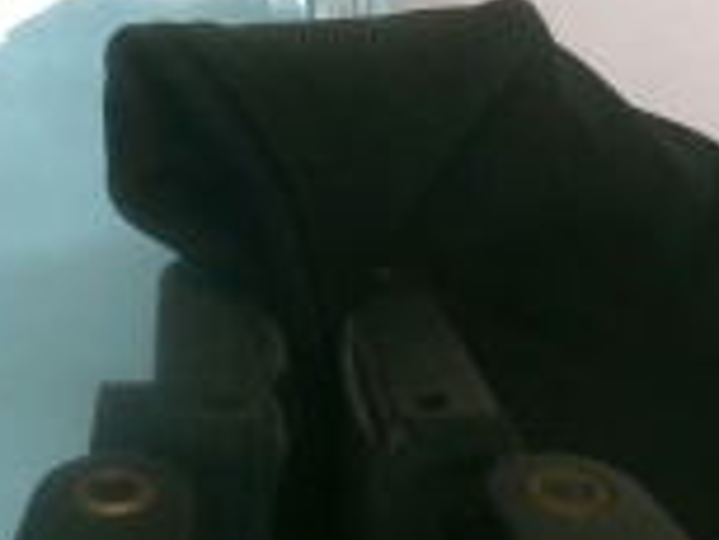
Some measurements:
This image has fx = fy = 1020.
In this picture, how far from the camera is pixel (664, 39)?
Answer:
From the viewpoint of this photo, pixel (664, 39) is 356mm away.
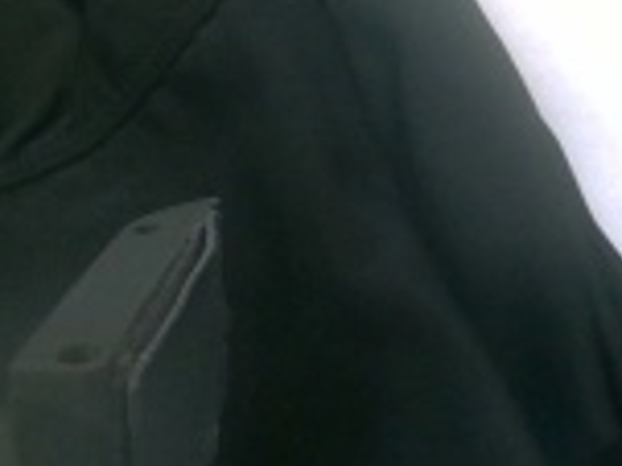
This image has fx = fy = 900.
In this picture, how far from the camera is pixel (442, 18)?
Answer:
From the viewpoint of this photo, pixel (442, 18) is 171mm away.
